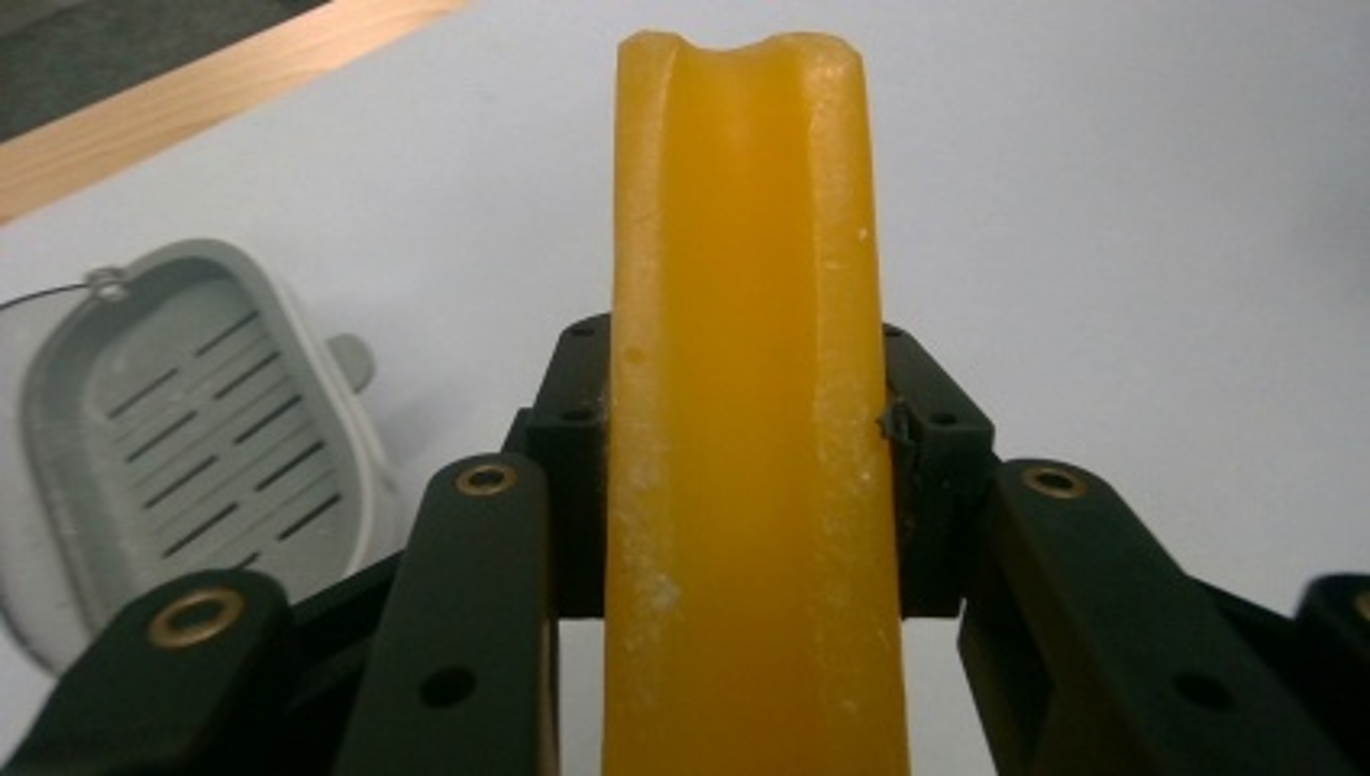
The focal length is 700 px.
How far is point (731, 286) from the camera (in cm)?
8.3
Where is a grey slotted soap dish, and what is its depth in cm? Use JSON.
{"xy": [208, 467], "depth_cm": 19.7}
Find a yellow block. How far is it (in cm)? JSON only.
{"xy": [754, 690], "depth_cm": 7.2}
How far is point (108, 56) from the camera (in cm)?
102.9
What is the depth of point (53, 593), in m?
0.18
